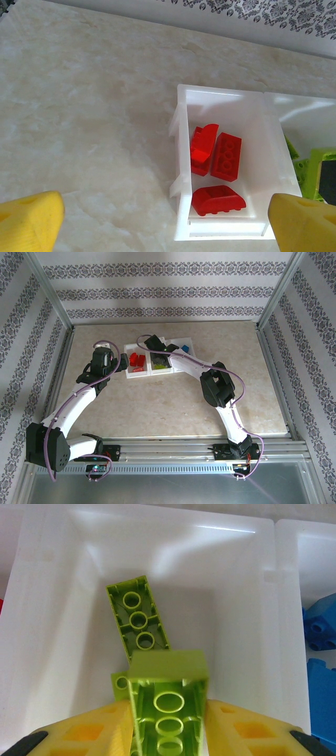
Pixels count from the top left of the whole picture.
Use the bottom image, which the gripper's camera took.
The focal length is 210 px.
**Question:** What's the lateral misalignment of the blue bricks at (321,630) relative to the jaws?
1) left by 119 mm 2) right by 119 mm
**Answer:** 2) right by 119 mm

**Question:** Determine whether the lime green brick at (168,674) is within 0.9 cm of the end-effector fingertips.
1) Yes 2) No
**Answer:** 2) No

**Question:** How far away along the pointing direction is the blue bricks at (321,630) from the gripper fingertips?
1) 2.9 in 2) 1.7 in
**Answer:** 1) 2.9 in

